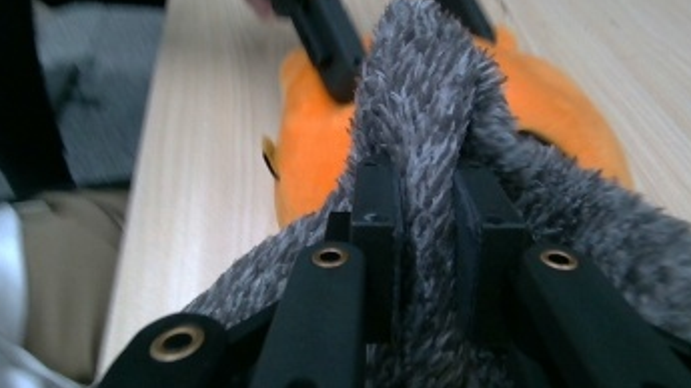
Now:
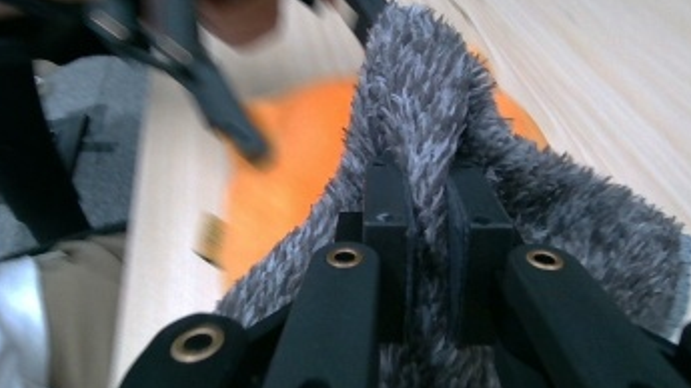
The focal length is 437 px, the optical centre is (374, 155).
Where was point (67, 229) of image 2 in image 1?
[49, 179]
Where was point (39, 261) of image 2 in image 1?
[20, 211]
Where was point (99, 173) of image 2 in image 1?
[84, 127]
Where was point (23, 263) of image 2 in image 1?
[3, 211]
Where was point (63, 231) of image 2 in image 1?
[45, 180]
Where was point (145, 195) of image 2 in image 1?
[150, 152]
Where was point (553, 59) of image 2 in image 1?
[594, 61]
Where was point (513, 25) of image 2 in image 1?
[553, 21]
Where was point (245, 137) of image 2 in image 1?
moved
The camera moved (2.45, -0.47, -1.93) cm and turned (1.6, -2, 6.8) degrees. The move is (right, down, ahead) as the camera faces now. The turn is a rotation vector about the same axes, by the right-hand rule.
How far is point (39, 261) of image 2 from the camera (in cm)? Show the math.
Same point in image 1: (20, 211)
Lens distortion: small
Without the rotation = (20, 211) rotated by (-1.6, 2, -6.8) degrees = (52, 262)
Disparity in x = 52 - 39 = 13 px
Pixels from centre = 52 - 374 = -322 px
Depth = (focal length × move right - pixels from centre × move ahead) / disparity = (437 × 2.45 - (-322) × (-1.93)) / 13 = (1070.65 - 621.46) / 13 = 449.19 / 13 = 34.6 cm
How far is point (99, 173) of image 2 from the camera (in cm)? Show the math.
Same point in image 1: (84, 127)
Lens distortion: small
Without the rotation = (84, 127) rotated by (-1.6, 2, -6.8) degrees = (105, 173)
Disparity in x = 105 - 99 = 6 px, too small to triangulate
Depth by eye ≈ 119.4 cm
